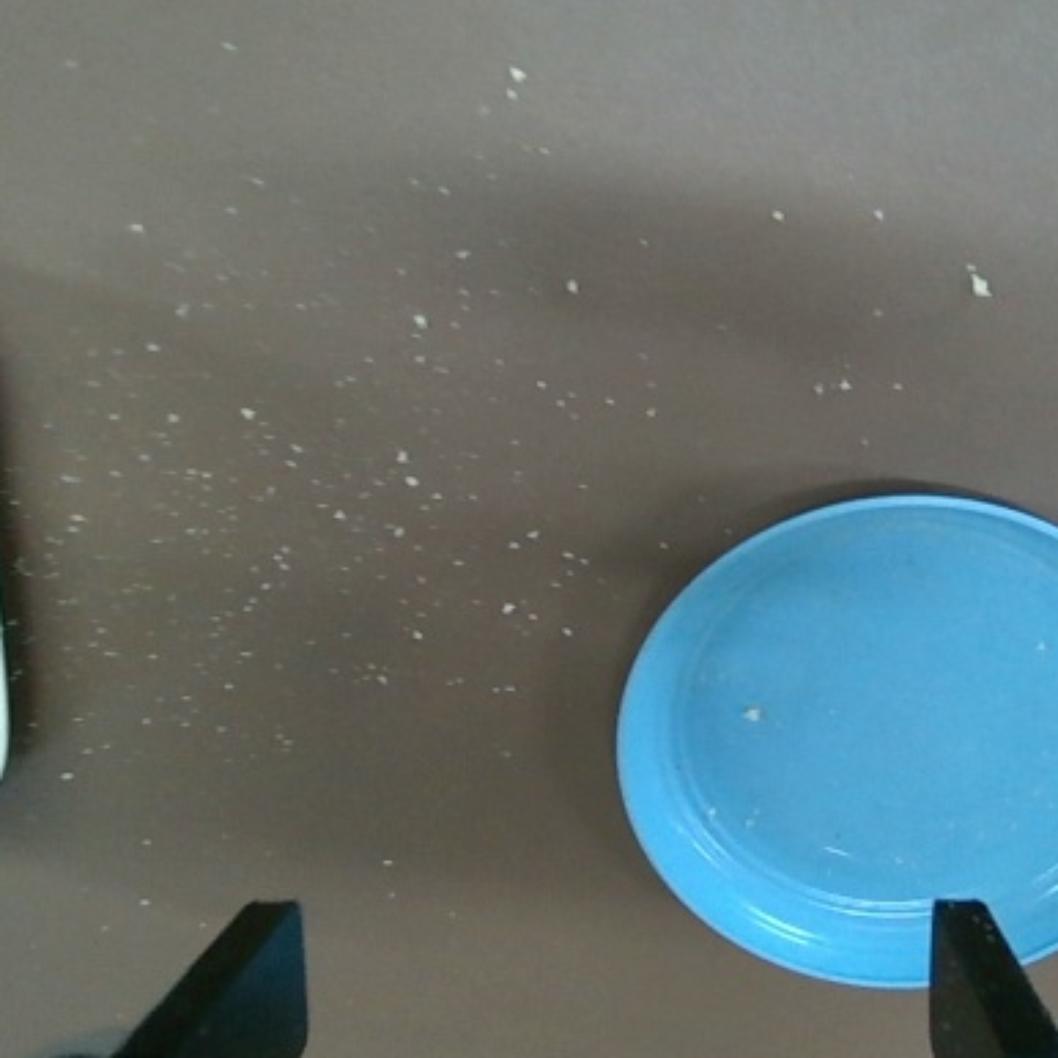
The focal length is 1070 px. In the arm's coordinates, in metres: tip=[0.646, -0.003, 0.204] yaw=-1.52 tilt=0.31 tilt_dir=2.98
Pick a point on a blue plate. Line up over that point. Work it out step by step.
Blue plate: at (908, 703)
Going straight down, the gripper lands at: (698, 468)
Gap right in the image ≈ 0.074 m
Gap up in the image ≈ -0.086 m
Image right, in the arm's axes = (cos(yaw), sin(yaw)) = (cos(-1.52), sin(-1.52)) = (0.051, -0.999)
Image up, in the arm's axes = (-sin(yaw), cos(yaw)) = (0.999, 0.051)
Move = gap right × image right + gap up × image up = 0.074 × (0.051, -0.999) + (-0.086) × (0.999, 0.051) = (-0.082, -0.078) m
Target = tip + move = (0.646, -0.003) + (-0.082, -0.078) = (0.564, -0.081) m
Length of the move = √((-0.082)² + (-0.078)²) = 0.113 m
Lined up before moving (within 0.02 m)? 0.113 ≥ 0.02, so no
